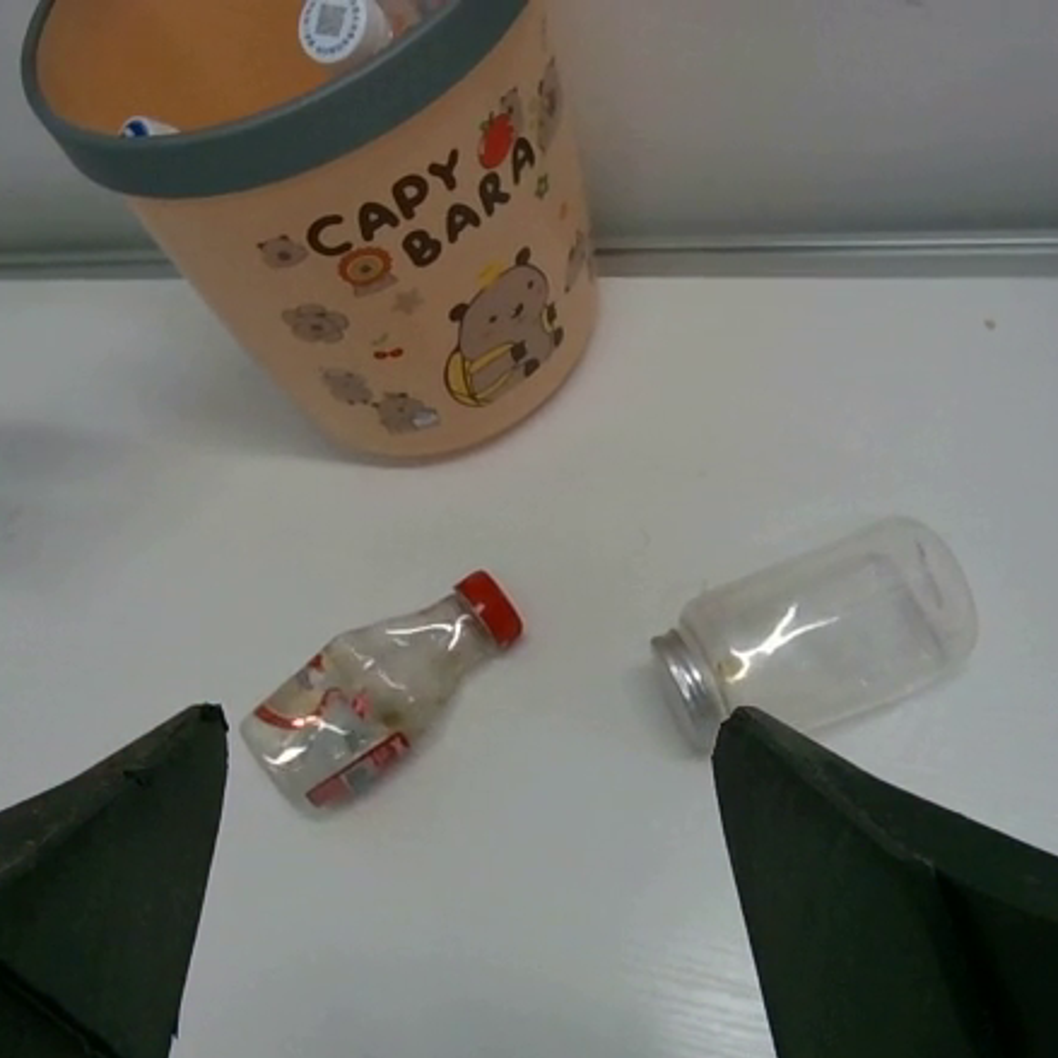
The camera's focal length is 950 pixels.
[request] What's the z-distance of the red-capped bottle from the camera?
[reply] The red-capped bottle sits about 0.468 m away.
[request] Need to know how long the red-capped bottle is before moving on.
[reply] Roughly 0.145 m at its longest.
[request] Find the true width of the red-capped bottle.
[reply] My estimate is 0.065 m.
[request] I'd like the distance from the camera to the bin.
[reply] Roughly 0.423 m from the viewpoint.
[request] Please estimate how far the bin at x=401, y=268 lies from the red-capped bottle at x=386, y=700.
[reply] Around 0.203 m, point to point.
